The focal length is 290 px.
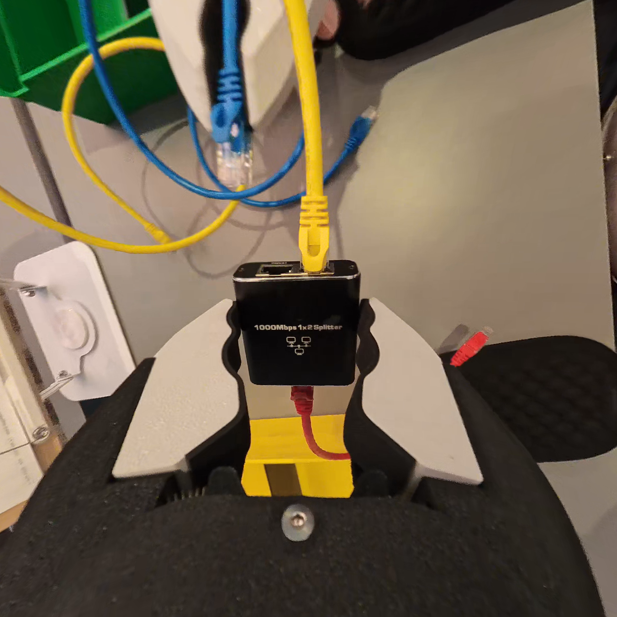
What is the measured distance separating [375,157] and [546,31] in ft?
0.500

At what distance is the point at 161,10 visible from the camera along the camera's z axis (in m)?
0.111

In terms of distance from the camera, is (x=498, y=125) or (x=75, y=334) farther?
(x=75, y=334)

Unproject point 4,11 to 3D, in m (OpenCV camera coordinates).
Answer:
(-0.283, -0.275, 0.271)

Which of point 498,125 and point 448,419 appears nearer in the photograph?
point 448,419

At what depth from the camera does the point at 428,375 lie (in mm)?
86

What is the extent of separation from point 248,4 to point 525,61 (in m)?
0.270

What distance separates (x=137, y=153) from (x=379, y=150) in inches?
11.14

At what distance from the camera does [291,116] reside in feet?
0.992

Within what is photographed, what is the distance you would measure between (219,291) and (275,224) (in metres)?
0.109

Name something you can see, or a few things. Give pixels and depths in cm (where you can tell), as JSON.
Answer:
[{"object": "black switch", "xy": [298, 323], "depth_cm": 12.4}, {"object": "grey counter", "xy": [478, 164], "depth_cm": 27.3}, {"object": "red cord", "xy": [304, 408]}, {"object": "green bin", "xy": [34, 46], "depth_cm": 29.2}, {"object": "yellow bin", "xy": [293, 474], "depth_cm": 36.2}, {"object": "yellow cord", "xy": [313, 234]}]

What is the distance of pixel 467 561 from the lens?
4.4 cm

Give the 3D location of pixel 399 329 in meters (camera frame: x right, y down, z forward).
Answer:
(0.033, 0.008, 0.107)

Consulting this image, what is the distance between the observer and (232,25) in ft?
0.357

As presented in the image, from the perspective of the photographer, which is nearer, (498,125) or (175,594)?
(175,594)

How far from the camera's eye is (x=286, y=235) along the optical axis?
32.5 cm

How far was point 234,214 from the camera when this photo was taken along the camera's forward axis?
334mm

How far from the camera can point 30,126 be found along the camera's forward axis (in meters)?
0.378
